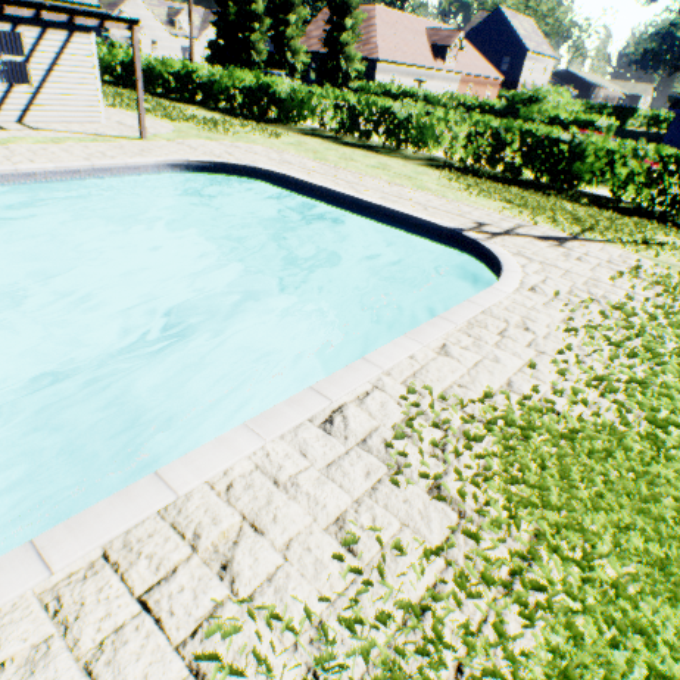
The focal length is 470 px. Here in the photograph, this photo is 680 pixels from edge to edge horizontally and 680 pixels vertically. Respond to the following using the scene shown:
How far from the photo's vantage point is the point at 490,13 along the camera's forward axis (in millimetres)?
60925

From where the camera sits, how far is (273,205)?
13.7 meters

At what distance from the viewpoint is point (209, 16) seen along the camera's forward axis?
248ft

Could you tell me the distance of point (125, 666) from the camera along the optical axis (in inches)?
95.8

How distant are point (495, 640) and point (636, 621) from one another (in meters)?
0.96

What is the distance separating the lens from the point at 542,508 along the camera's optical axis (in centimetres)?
365

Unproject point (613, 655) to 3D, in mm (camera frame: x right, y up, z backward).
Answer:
(1620, -1872, -2790)

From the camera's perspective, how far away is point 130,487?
335cm

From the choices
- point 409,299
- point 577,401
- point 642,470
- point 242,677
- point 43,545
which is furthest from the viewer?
point 409,299

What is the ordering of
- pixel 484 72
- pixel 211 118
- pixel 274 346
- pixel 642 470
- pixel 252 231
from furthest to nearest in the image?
pixel 484 72
pixel 211 118
pixel 252 231
pixel 274 346
pixel 642 470

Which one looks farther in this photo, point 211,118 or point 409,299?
point 211,118

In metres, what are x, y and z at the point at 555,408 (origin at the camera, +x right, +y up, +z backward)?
(2.24, -0.71, -4.91)

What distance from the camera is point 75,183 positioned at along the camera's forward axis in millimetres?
11352

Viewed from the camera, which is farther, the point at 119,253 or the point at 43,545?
the point at 119,253

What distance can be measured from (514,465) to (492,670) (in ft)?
5.66

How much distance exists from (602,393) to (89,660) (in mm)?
5126

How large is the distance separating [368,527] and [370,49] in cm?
4620

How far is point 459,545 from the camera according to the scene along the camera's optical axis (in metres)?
3.32

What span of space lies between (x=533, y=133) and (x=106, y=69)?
28531mm

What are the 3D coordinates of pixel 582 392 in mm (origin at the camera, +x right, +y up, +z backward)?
(2668, -573, -5197)

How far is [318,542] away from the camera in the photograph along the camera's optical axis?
3.20 metres

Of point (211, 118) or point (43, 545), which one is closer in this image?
point (43, 545)

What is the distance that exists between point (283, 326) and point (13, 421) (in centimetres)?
592
